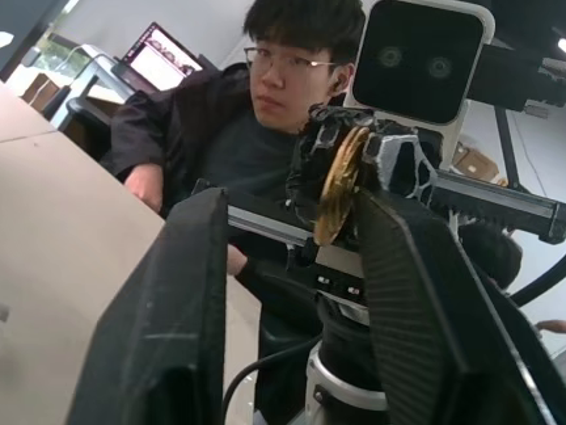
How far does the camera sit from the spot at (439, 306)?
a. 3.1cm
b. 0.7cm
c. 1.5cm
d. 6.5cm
d. 6.5cm
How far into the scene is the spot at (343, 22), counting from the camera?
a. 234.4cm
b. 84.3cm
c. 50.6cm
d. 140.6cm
b. 84.3cm
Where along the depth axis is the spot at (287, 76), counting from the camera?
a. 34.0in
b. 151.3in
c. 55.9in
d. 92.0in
a. 34.0in
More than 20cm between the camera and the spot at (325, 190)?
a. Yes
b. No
b. No
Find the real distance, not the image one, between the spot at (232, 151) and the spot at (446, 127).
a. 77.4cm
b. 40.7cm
a. 77.4cm
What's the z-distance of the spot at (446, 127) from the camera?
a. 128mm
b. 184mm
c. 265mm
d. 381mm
b. 184mm
